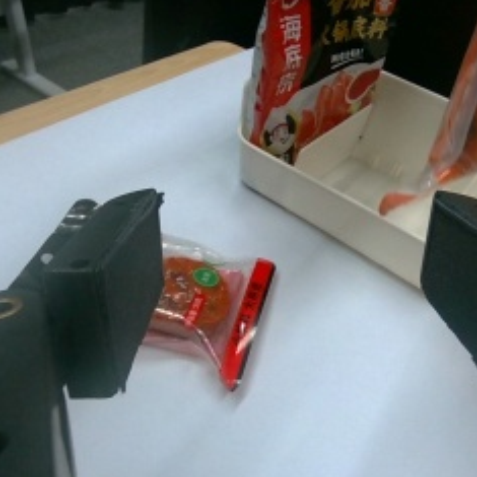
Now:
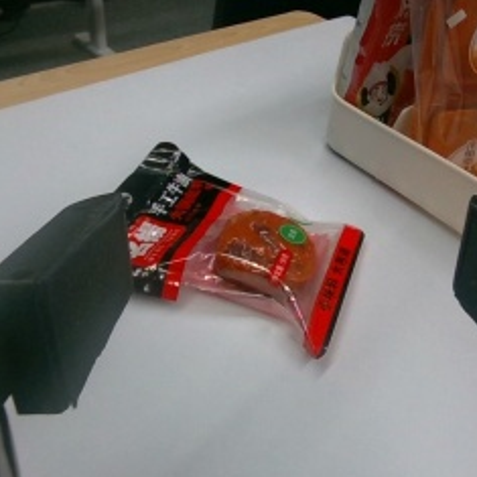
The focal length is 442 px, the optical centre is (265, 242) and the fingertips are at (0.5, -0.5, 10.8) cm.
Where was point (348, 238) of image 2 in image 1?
[260, 272]
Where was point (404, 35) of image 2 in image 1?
[296, 82]
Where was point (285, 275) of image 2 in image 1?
[198, 318]
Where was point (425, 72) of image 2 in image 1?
[323, 110]
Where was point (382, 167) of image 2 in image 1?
[291, 200]
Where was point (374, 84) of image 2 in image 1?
[274, 126]
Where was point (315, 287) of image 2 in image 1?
[228, 325]
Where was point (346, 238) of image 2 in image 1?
[258, 273]
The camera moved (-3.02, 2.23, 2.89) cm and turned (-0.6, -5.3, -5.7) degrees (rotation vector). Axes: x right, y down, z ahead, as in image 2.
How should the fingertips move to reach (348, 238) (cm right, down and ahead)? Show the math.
In image 1: (260, 272)
Lens distortion: small
Corrected for the turn = (260, 272) rotated by (0.6, 5.3, 5.7) degrees = (298, 269)
Shift in x = 298 - 348 = -50 px
Pixels from centre = 298 - 265 = 33 px
Depth = (focal length * move right - pixels from centre * move ahead) / shift = (442 * (-3.02) - 33 * 2.89) / (-50) = (-1334.84 - 95.37) / (-50) = -1430.21 / (-50) = 28.6 cm
Right of the camera = (x - centre x) * depth / focal length = (348 - 265) * 28.6 / 442 = 5.4 cm
Down from the camera = (y - centre y) * depth / focal length = (238 - 242) * 28.6 / 442 = -0.3 cm
From the fingertips = (right, down, depth) - fingertips = (5.4, -0.3, 28.6) - (0.5, -0.5, 10.8) = (4.9, 0.2, 17.8) cm
Would the fingertips close on that exact spot? no
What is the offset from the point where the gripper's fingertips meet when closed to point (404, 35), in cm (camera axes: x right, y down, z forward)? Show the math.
In image 1: (296, 82)
Lens distortion: small
Corrected for the turn = (296, 82) rotated by (0.6, 5.3, 5.7) degrees = (354, 81)
Shift in x = 354 - 404 = -50 px
Pixels from centre = 354 - 265 = 89 px
Depth = (focal length * move right - pixels from centre * move ahead) / shift = (442 * (-3.02) - 89 * 2.89) / (-50) = (-1334.84 - 257.21) / (-50) = -1592.05 / (-50) = 31.8 cm
Right of the camera = (x - centre x) * depth / focal length = (404 - 265) * 31.8 / 442 = 10.0 cm
Down from the camera = (y - centre y) * depth / focal length = (35 - 242) * 31.8 / 442 = -14.9 cm
From the fingertips = (right, down, depth) - fingertips = (10.0, -14.9, 31.8) - (0.5, -0.5, 10.8) = (9.5, -14.4, 21.0) cm
Would the fingertips close on that exact spot? no
